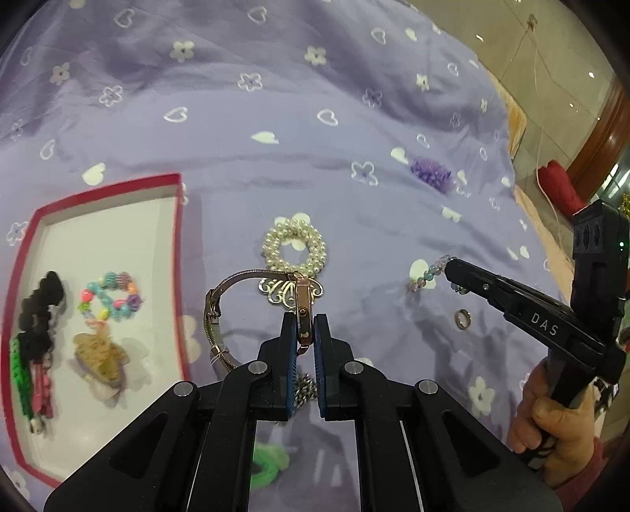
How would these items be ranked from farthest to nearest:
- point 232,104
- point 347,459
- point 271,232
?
1. point 232,104
2. point 271,232
3. point 347,459

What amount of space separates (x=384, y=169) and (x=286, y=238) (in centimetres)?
20.1

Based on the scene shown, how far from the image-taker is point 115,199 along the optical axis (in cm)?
19.9

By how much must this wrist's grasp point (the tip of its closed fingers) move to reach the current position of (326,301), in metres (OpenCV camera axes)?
(0.019, 0.001, 0.072)

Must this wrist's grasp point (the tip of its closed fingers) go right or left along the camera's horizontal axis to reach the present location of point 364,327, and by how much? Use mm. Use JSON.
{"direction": "right", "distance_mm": 51}

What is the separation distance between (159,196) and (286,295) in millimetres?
171

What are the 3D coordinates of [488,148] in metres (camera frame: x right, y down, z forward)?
(0.541, -0.325, 0.507)

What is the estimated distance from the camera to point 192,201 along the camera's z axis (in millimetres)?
229

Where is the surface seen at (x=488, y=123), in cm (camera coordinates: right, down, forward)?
(53.6, -39.6, 47.2)

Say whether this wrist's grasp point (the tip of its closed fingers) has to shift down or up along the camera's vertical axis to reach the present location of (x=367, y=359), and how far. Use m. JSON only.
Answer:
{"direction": "down", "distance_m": 0.045}

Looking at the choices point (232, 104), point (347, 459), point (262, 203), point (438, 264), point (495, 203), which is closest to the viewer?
point (347, 459)

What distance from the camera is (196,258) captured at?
7.74 inches

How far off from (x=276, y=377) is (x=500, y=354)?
10.97 inches

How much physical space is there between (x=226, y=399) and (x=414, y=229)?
282 millimetres

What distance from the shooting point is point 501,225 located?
444mm

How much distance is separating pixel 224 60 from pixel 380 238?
391 millimetres

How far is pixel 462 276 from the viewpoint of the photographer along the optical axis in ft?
0.53

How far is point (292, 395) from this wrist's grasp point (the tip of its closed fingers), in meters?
0.06

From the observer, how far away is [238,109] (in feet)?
1.01

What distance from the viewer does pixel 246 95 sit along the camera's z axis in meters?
0.32

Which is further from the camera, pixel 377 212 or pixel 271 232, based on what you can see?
pixel 377 212

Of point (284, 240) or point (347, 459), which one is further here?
point (284, 240)

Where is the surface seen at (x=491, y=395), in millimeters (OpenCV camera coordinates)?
(193, 140, 163)

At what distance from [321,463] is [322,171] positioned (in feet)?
0.98

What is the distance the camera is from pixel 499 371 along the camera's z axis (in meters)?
0.18

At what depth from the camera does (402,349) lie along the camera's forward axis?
0.621ft

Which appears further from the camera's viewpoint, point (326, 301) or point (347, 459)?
point (326, 301)
